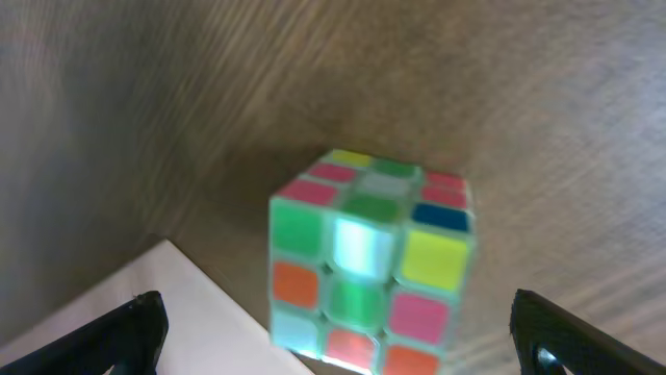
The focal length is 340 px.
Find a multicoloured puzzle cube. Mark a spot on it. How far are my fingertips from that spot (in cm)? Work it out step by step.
Where the fingertips would meet: pixel (329, 310), depth ≈ 9.5 cm
Multicoloured puzzle cube: pixel (373, 238), depth ≈ 9.1 cm
Forward = object depth − fingertip depth = 9.1 − 9.5 = -0.4 cm
Right of the fingertips ≈ 1.2 cm
Down from the fingertips ≈ -2.1 cm
Straight-line distance = √(forward² + right² + down²) = √((-0.4)² + 1.2² + (-2.1)²) = 2.5 cm
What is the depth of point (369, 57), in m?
0.128
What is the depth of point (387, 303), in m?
0.097
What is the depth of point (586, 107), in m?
0.114
